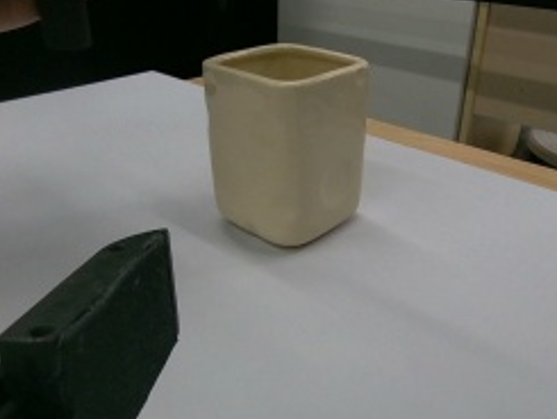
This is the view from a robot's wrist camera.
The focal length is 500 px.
**Question:** Estimate the true distance between the point at (437, 395) and the point at (248, 108).
**Answer:** ~174 mm

**Question:** Estimate the true distance between the point at (348, 374) and the point at (419, 80).
**Answer:** ~1454 mm

**Question:** Estimate the true distance between the point at (362, 206) and the point at (344, 408).
**Answer:** ~183 mm

